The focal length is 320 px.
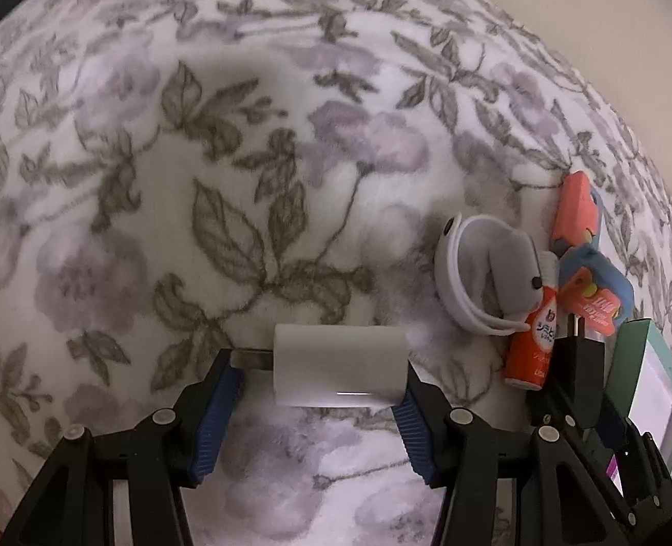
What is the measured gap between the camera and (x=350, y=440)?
125 mm

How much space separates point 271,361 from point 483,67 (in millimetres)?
259

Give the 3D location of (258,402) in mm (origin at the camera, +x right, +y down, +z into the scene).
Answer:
(-32, 55, 122)

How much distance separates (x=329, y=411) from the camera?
0.415 ft

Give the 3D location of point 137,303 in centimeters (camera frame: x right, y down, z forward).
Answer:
(-8.8, 1.4, 12.0)

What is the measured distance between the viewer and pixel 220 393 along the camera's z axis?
8.9 cm

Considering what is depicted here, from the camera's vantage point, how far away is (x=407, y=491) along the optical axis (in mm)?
124

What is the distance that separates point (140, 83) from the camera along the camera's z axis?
0.142 m

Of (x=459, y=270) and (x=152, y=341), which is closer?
(x=152, y=341)

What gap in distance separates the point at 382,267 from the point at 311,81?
0.381ft

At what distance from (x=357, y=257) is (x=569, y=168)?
0.198m

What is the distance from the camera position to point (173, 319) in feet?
0.402

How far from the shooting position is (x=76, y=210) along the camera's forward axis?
0.122m

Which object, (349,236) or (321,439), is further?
(349,236)

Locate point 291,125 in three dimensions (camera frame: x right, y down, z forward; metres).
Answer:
(-0.022, -0.078, 0.153)

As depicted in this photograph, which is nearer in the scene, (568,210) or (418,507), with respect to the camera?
(418,507)

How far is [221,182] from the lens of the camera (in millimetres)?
139

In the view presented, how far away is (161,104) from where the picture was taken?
142 mm

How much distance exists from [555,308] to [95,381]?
9.10 inches

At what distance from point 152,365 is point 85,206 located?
0.091 metres

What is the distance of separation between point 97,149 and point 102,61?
8.9 cm
